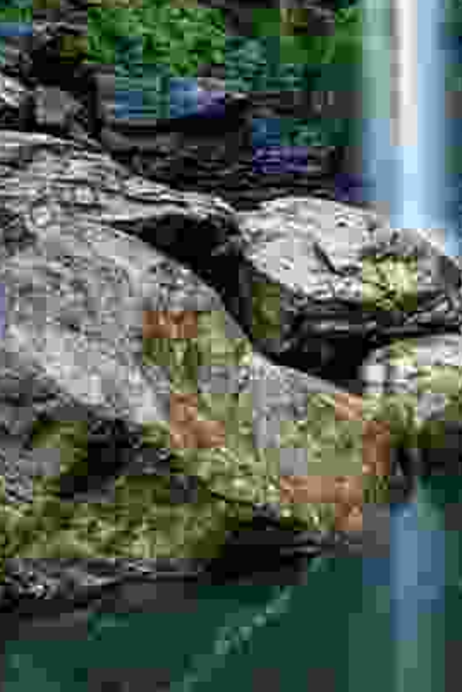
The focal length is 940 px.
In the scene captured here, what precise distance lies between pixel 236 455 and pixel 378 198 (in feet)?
43.8

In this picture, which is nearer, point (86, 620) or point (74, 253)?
point (86, 620)

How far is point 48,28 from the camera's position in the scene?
11.5 m

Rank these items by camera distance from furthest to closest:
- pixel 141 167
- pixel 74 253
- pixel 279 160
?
pixel 279 160, pixel 141 167, pixel 74 253

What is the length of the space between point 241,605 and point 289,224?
4.95 meters

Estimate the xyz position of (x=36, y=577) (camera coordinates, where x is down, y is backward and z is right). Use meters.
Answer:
(0.90, -3.74, -0.75)

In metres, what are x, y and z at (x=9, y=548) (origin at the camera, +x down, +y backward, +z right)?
(0.80, -3.78, -0.87)

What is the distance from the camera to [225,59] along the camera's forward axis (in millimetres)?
14192

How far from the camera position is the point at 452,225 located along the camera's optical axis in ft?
56.8

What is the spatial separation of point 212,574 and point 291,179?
11.7 m

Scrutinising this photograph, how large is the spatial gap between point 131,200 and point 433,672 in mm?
5290

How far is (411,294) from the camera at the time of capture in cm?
774

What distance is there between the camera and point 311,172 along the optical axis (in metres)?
15.4

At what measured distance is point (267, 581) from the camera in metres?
3.92

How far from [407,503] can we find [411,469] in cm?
53

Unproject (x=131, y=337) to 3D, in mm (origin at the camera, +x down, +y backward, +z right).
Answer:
(-42, -4375, -456)

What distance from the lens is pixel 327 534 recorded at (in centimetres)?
435

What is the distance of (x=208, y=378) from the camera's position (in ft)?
15.1

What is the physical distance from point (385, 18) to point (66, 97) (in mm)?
8934

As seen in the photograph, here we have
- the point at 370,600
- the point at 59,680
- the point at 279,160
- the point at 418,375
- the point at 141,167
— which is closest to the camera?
the point at 59,680

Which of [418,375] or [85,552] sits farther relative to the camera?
[418,375]

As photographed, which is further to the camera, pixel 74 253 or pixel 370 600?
pixel 74 253

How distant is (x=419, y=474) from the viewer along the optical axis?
5.48 meters
